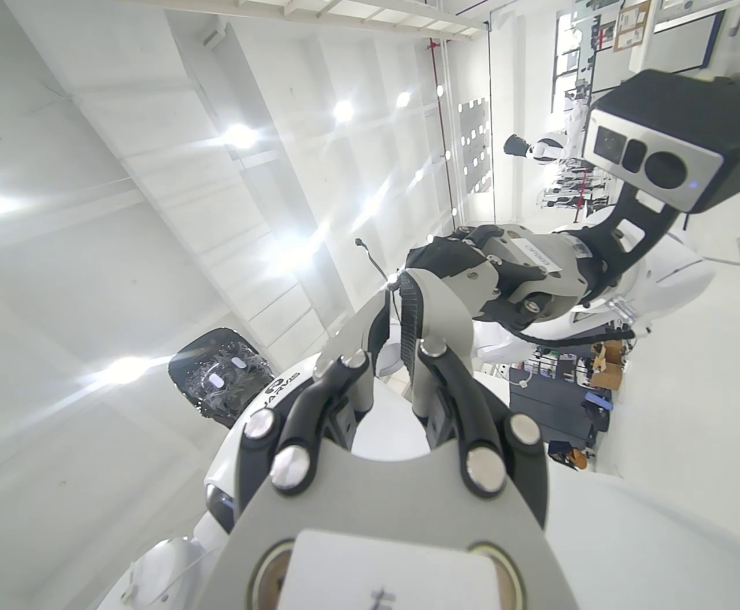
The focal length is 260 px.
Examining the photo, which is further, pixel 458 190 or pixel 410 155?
pixel 458 190

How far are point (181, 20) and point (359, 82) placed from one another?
258.1cm

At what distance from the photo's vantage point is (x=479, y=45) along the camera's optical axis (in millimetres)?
5436

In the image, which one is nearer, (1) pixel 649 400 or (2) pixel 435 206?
(1) pixel 649 400

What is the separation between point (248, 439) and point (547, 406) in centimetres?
501.7

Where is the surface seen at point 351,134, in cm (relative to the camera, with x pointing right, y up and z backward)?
(-75.9, 283.7, -483.2)

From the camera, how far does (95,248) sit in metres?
3.15

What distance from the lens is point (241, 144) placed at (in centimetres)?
386.7

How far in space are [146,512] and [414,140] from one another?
7.93 metres

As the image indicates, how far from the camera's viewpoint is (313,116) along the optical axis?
170.28 inches

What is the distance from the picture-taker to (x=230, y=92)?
12.188ft

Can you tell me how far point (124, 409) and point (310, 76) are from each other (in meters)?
5.47

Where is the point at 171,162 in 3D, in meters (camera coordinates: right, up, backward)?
(-2.827, 1.578, -3.311)

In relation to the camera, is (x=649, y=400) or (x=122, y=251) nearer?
(x=649, y=400)

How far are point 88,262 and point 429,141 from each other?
250.68 inches

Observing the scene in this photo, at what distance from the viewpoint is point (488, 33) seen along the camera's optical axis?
5219mm

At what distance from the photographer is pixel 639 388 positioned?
2.76m

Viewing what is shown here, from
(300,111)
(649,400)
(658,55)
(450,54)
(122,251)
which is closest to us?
(658,55)

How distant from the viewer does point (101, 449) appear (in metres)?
3.19

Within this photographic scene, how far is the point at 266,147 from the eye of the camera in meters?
4.09

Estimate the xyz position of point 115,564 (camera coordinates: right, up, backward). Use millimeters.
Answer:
(-3784, -3822, -3451)

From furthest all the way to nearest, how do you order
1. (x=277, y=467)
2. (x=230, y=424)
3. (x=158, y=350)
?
(x=158, y=350), (x=230, y=424), (x=277, y=467)

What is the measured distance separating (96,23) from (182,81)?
30.39 inches
